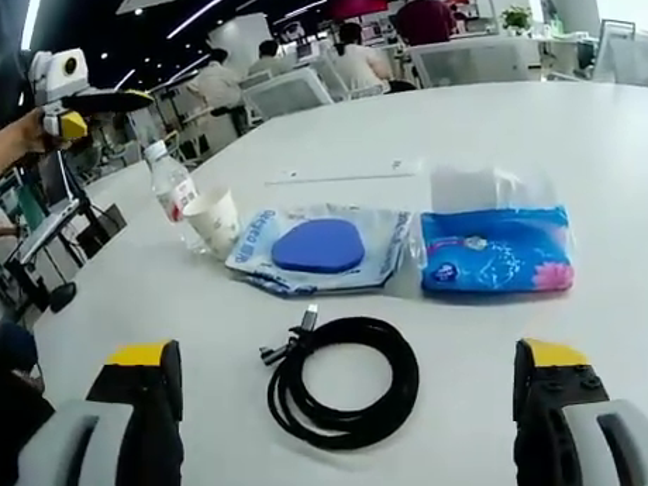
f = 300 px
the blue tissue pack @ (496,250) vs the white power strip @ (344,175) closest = The blue tissue pack.
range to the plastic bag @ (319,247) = 33.6 centimeters.
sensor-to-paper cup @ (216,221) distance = 36.5 centimeters.
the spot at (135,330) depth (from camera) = 34.2 centimeters.
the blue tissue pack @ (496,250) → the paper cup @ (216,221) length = 31.8 centimeters.
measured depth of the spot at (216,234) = 37.3 centimeters.
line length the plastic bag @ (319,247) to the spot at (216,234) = 14.1 centimeters.
